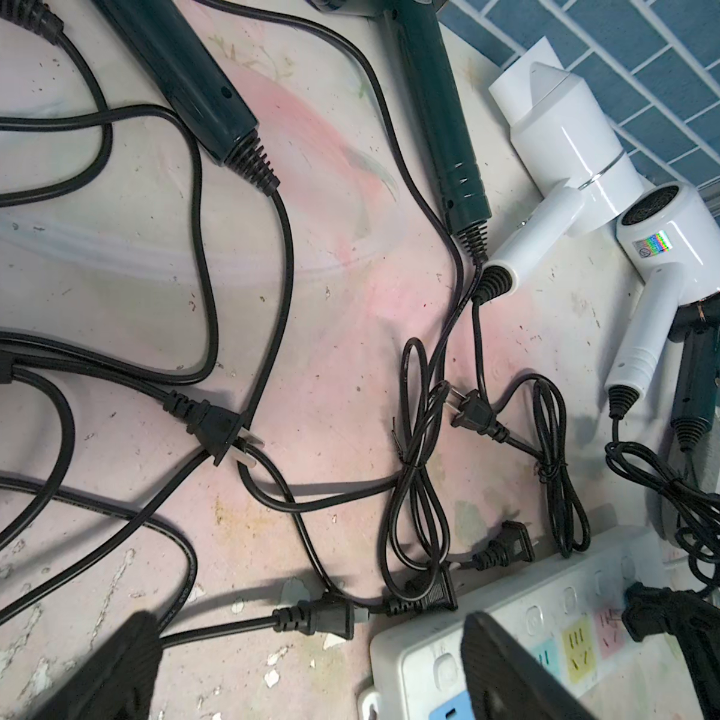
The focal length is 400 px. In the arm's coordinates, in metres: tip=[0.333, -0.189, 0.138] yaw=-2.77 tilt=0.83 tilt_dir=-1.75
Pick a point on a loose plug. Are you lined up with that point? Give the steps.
Loose plug: pixel (320, 617)
Where the gripper would land if lowered straight down: (192, 544)
Error right in the picture ≈ 0.063 m
Error up in the picture ≈ -0.035 m
Picture right, in the arm's axes = (cos(yaw), sin(yaw)) = (cos(-2.77), sin(-2.77)) = (-0.932, -0.363)
Picture up, in the arm's axes = (-sin(yaw), cos(yaw)) = (0.363, -0.932)
Move = error right × picture right + error up × picture up = 0.063 × (-0.932, -0.363) + (-0.035) × (0.363, -0.932) = (-0.071, 0.010) m
New position = tip + move = (0.333, -0.189) + (-0.071, 0.010) = (0.262, -0.179) m
Distance to move = √((-0.071)² + 0.010²) = 0.072 m
Lined up (within 0.02 m)? 0.072 ≥ 0.02, so no
